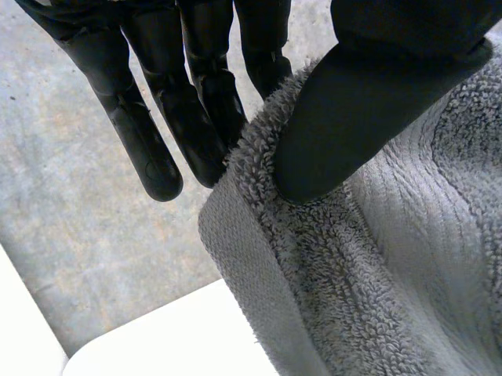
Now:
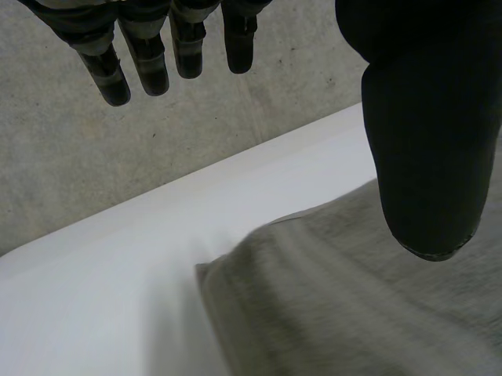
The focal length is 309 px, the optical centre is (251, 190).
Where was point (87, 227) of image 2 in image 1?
[157, 327]
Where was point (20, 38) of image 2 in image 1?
[109, 159]
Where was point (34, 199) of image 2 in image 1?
[108, 295]
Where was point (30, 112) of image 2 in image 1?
[112, 219]
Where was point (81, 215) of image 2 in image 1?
[147, 309]
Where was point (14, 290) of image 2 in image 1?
out of view
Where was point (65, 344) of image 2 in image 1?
out of view
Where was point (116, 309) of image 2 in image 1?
out of view
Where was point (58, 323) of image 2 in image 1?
out of view
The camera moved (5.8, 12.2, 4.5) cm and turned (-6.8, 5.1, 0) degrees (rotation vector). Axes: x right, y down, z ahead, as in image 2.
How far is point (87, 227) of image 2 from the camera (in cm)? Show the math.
In image 1: (157, 327)
Lens distortion: small
Without the rotation = (157, 327) rotated by (6.8, -5.1, 0) degrees = (131, 289)
Shift in y = 289 − 227 = 62 px
Pixels from centre = 289 − 190 = 99 px
Depth = (focal length × move down − pixels from centre × move ahead) / shift = (309 × 12.2 − 99 × 4.5) / 62 = (3769.8 − 445.5) / 62 = 3324.3 / 62 = 53.6 cm
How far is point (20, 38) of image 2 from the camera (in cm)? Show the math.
In image 1: (109, 159)
Lens distortion: small
Without the rotation = (109, 159) rotated by (6.8, -5.1, 0) degrees = (71, 119)
Shift in y = 119 − 38 = 81 px
Pixels from centre = 119 − 190 = -71 px
Depth = (focal length × move down − pixels from centre × move ahead) / shift = (309 × 12.2 − (-71) × 4.5) / 81 = (3769.8 − (-319.5)) / 81 = 4089.3 / 81 = 50.5 cm
